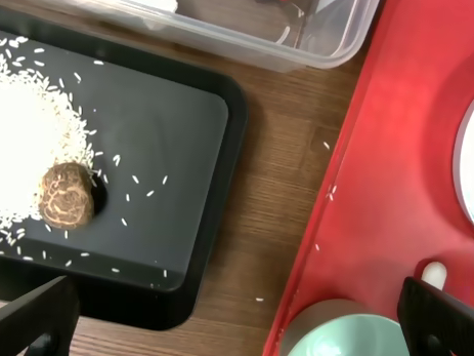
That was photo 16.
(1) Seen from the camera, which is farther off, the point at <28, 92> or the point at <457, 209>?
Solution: point at <457, 209>
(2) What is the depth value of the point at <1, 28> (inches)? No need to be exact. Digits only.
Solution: 9
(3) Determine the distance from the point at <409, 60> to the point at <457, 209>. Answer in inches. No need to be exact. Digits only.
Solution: 5
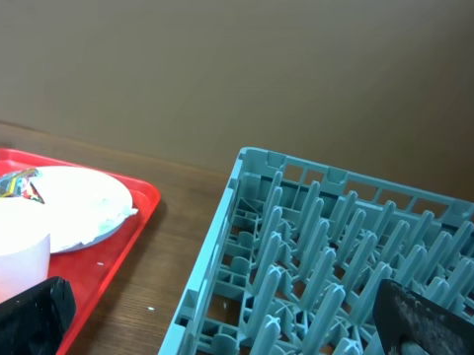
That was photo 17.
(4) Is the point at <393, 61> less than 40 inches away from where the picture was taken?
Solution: yes
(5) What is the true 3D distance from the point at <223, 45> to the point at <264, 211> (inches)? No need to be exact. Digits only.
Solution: 11
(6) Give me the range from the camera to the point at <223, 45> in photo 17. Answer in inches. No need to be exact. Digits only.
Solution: 21
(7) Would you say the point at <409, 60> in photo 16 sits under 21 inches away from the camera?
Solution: yes
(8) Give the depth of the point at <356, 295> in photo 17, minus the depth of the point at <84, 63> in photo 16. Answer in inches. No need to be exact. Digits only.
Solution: 5
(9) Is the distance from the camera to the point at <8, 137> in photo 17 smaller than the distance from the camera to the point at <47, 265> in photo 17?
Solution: no
